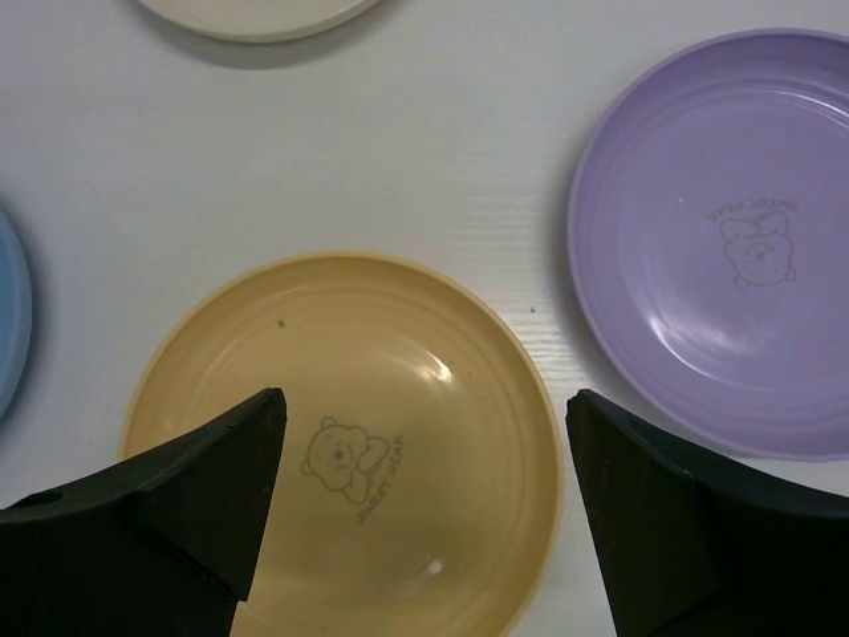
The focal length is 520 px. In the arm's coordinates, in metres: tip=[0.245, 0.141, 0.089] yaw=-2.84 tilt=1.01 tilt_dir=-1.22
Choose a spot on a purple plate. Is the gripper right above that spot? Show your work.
Purple plate: at (709, 206)
Spot straight below the gripper: (444, 401)
Error right in the image ≈ 0.131 m
Error up in the image ≈ 0.093 m
Image right, in the arm's axes = (cos(yaw), sin(yaw)) = (cos(-2.84), sin(-2.84)) = (-0.955, -0.297)
Image up, in the arm's axes = (-sin(yaw), cos(yaw)) = (0.297, -0.955)
Move = error right · image right + error up · image up = 0.131 · (-0.955, -0.297) + 0.093 · (0.297, -0.955) = (-0.097, -0.128) m
Target = tip + move = (0.245, 0.141) + (-0.097, -0.128) = (0.148, 0.013) m
Length of the move = √((-0.097)² + (-0.128)²) = 0.161 m
Lined up (within 0.02 m)? 0.161 ≥ 0.02, so no
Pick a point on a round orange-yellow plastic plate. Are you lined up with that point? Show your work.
Round orange-yellow plastic plate: at (414, 518)
Spot straight below the gripper: (444, 401)
Error right in the image ≈ -0.015 m
Error up in the image ≈ -0.054 m
Image right, in the arm's axes = (cos(yaw), sin(yaw)) = (cos(-2.84), sin(-2.84)) = (-0.955, -0.297)
Image up, in the arm's axes = (-sin(yaw), cos(yaw)) = (0.297, -0.955)
Move = error right · image right + error up · image up = -0.015 · (-0.955, -0.297) + (-0.054) · (0.297, -0.955) = (-0.002, 0.056) m
Target = tip + move = (0.245, 0.141) + (-0.002, 0.056) = (0.243, 0.197) m
Length of the move = √((-0.002)² + 0.056²) = 0.056 m
Lined up (within 0.02 m)? 0.056 ≥ 0.02, so no
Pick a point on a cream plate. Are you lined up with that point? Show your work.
Cream plate: at (243, 20)
Spot straight below the gripper: (444, 401)
Error right in the image ≈ -0.106 m
Error up in the image ≈ 0.204 m
Image right, in the arm's axes = (cos(yaw), sin(yaw)) = (cos(-2.84), sin(-2.84)) = (-0.955, -0.297)
Image up, in the arm's axes = (-sin(yaw), cos(yaw)) = (0.297, -0.955)
Move = error right · image right + error up · image up = -0.106 · (-0.955, -0.297) + 0.204 · (0.297, -0.955) = (0.162, -0.163) m
Target = tip + move = (0.245, 0.141) + (0.162, -0.163) = (0.407, -0.022) m
Length of the move = √(0.162² + (-0.163)²) = 0.230 m
Lined up (within 0.02 m)? 0.230 ≥ 0.02, so no
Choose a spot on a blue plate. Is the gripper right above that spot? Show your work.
Blue plate: at (16, 292)
Spot straight below the gripper: (444, 401)
Error right in the image ≈ -0.210 m
Error up in the image ≈ 0.054 m
Image right, in the arm's axes = (cos(yaw), sin(yaw)) = (cos(-2.84), sin(-2.84)) = (-0.955, -0.297)
Image up, in the arm's axes = (-sin(yaw), cos(yaw)) = (0.297, -0.955)
Move = error right · image right + error up · image up = -0.210 · (-0.955, -0.297) + 0.054 · (0.297, -0.955) = (0.217, 0.011) m
Target = tip + move = (0.245, 0.141) + (0.217, 0.011) = (0.462, 0.152) m
Length of the move = √(0.217² + 0.011²) = 0.217 m
Lined up (within 0.02 m)? 0.217 ≥ 0.02, so no
